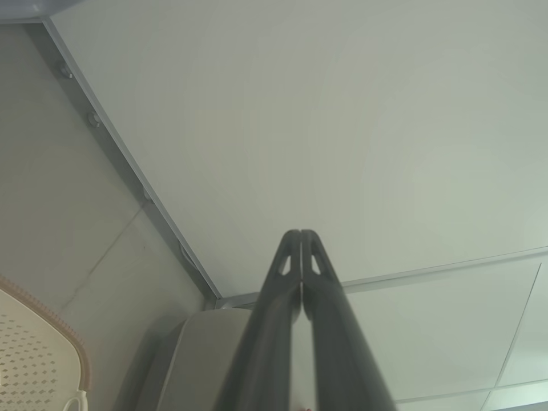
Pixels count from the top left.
(1) Find the depth of the spot at pixel (436, 96). (in m) Round it.
Solution: 0.55 meters
(2) How far from the camera would you say the spot at pixel (192, 240) is? (in m) Round it.
Solution: 0.89 meters
(3) the depth at the spot at pixel (24, 73)? (in m) Round it.
Solution: 0.55 meters
(4) How far are the spot at pixel (192, 240) and the spot at pixel (429, 54) from each other? (in m) Round it.
Solution: 0.79 meters
(5) Estimate how far the spot at pixel (436, 96) lies from the spot at pixel (240, 273) in the physical scene. (in m) Round it.
Solution: 0.78 meters
(6) Is the spot at pixel (221, 334) nearer than 0.4 meters to the camera or not?
Solution: nope
(7) The spot at pixel (1, 325) is how far from the camera? (in m) Round it.
Solution: 0.36 meters
